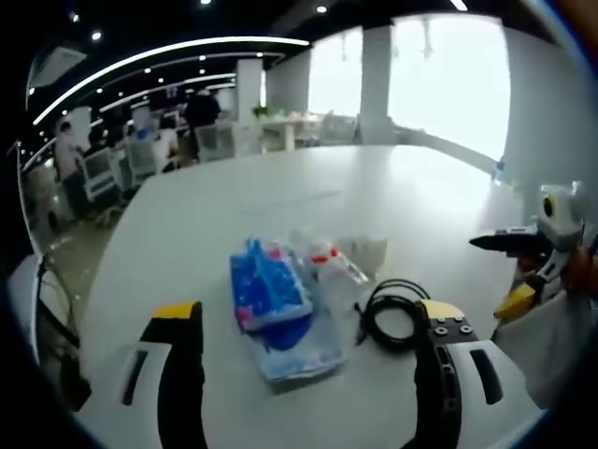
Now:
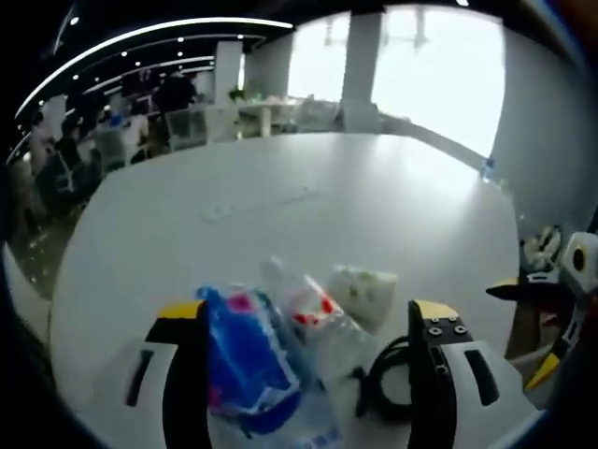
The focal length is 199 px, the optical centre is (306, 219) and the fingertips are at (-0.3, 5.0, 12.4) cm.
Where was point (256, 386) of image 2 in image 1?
[279, 304]
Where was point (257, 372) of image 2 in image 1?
[281, 295]
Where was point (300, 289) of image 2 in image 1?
[316, 243]
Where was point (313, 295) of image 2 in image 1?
[325, 247]
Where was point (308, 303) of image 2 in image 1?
[321, 251]
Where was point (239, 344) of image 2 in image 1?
[271, 276]
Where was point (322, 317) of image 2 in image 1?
[331, 258]
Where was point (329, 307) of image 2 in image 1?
[336, 253]
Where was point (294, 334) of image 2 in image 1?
[311, 276]
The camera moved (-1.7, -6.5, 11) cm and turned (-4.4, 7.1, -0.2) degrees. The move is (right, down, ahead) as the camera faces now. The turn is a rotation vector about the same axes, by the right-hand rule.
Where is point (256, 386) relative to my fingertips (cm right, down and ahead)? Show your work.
Match in image 1: (279, 304)
Lens distortion: too large to triangulate
Depth ≈ 13.0 cm
Right of the camera ≈ -4.7 cm
Down from the camera ≈ 15.5 cm
Offset = (right, down, depth) - fingertips = (-4.7, 15.5, 13.0) - (-0.3, 5.0, 12.4) = (-4.4, 10.5, 0.6) cm
Between the fingers? no
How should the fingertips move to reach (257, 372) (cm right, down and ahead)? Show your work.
Match in image 1: (281, 295)
Lens distortion: too large to triangulate
Depth ≈ 14.5 cm
Right of the camera ≈ -4.8 cm
Down from the camera ≈ 14.8 cm
Offset = (right, down, depth) - fingertips = (-4.8, 14.8, 14.5) - (-0.3, 5.0, 12.4) = (-4.5, 9.8, 2.1) cm
Between the fingers? no
